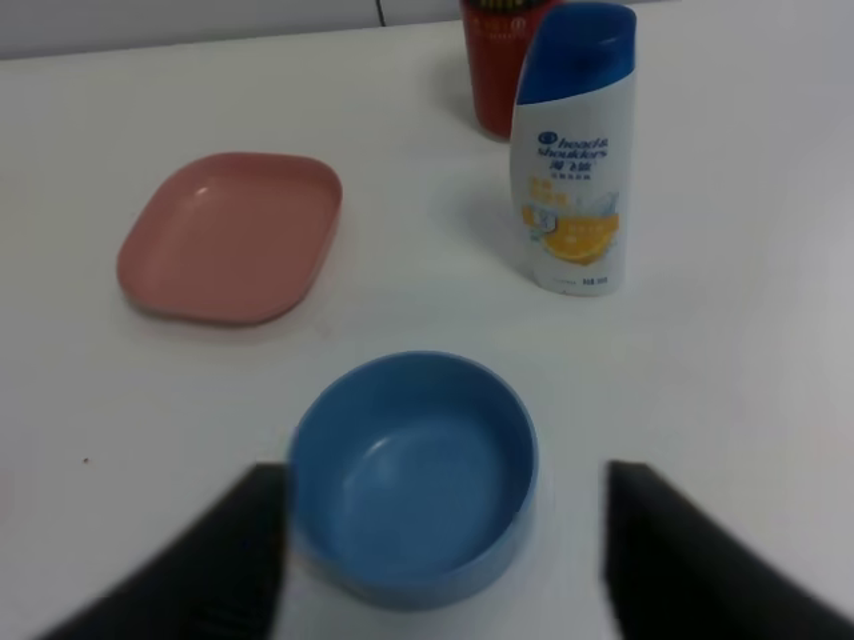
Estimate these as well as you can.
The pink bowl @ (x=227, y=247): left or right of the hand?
left
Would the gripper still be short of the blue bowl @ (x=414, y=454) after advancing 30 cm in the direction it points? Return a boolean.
false
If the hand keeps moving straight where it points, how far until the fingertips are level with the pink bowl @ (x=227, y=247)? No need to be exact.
41 cm
